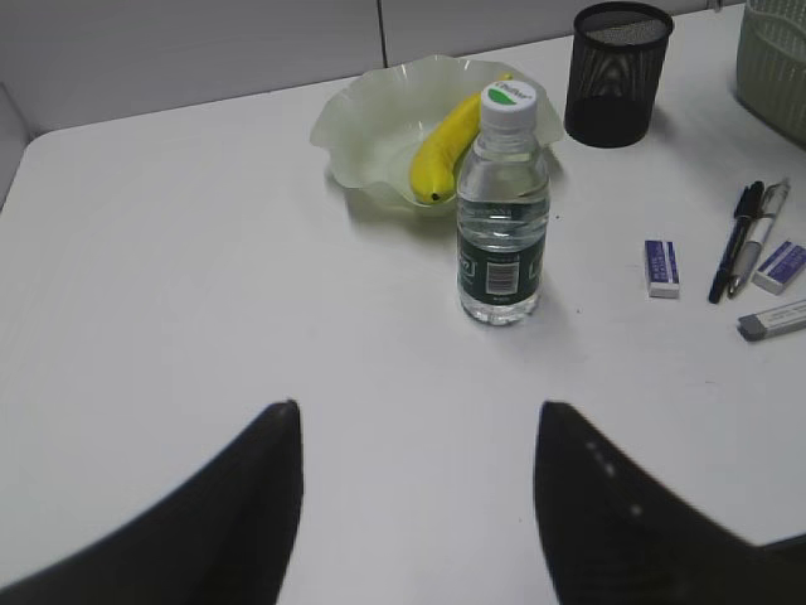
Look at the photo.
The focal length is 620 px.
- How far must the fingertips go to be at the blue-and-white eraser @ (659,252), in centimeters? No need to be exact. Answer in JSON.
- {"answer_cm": 40}
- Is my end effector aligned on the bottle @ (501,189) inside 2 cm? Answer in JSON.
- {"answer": false}
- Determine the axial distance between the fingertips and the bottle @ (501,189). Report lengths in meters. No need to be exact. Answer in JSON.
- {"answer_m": 0.25}
